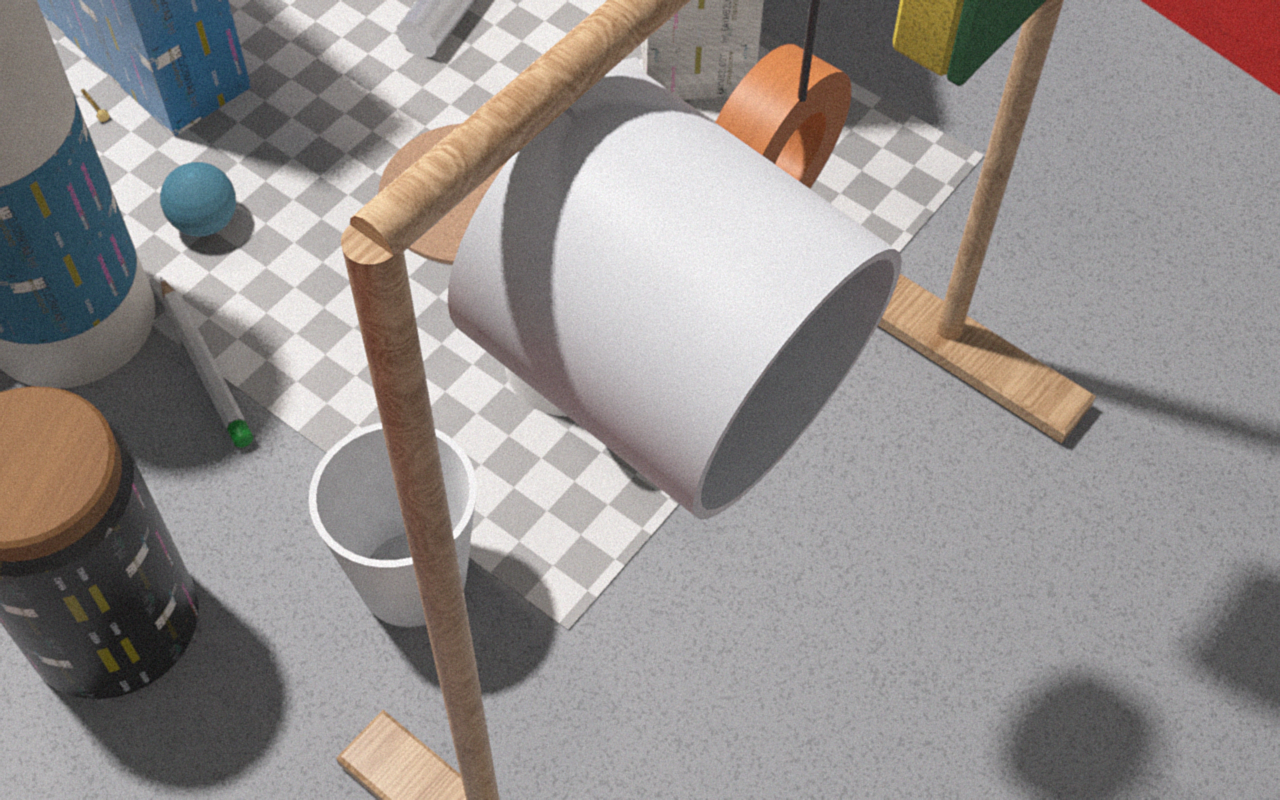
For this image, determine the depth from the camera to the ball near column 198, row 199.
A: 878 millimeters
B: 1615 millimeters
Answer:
A
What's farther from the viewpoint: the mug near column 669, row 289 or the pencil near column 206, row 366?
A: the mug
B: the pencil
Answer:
B
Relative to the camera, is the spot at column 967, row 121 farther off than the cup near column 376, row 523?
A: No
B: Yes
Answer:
B
